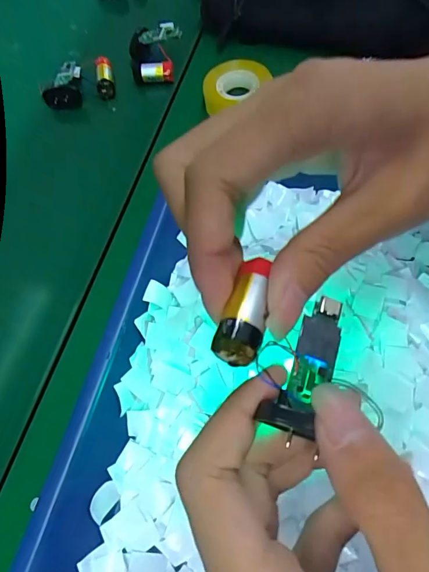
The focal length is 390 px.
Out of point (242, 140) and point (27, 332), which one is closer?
point (242, 140)

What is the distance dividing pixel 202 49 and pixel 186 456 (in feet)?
1.319

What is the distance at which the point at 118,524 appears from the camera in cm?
20.7

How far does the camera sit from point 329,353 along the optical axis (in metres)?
0.140

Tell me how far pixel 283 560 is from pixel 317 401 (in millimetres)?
41

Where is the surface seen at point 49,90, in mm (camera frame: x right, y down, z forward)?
(-146, -173, 341)

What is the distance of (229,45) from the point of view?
14.75 inches

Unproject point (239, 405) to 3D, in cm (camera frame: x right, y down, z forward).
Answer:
(0.8, 3.8, 12.4)

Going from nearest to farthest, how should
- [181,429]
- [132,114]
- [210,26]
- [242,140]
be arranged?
1. [242,140]
2. [181,429]
3. [210,26]
4. [132,114]

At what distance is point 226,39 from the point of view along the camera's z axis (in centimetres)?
37.2

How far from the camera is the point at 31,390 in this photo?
785mm

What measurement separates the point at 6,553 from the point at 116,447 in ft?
1.962

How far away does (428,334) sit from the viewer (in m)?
0.222

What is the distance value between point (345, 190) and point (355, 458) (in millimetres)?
85

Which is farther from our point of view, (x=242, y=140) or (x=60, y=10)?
(x=60, y=10)

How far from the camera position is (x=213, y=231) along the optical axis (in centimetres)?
12.0

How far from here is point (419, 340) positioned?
8.72 inches

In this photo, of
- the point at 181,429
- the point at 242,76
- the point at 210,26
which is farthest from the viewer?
the point at 210,26

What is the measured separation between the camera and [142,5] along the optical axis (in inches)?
16.81

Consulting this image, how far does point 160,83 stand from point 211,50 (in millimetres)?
74

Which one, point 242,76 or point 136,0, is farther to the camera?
point 136,0

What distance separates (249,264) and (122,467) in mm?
144

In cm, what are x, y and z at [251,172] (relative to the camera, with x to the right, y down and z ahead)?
(1.1, -3.4, 11.6)
